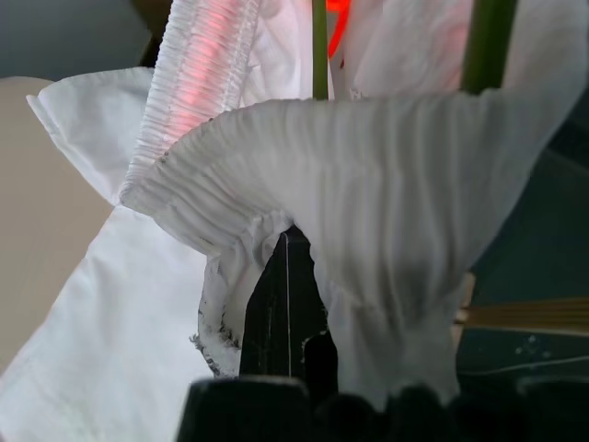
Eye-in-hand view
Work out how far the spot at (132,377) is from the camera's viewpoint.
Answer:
About 0.211 m from the camera.
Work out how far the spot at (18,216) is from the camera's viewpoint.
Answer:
About 0.256 m from the camera.
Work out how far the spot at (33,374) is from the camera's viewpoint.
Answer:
About 0.219 m from the camera.
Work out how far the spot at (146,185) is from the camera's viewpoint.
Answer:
About 0.112 m from the camera.
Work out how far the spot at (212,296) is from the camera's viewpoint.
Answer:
About 0.102 m from the camera.
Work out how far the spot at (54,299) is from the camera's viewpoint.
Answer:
About 0.232 m from the camera.
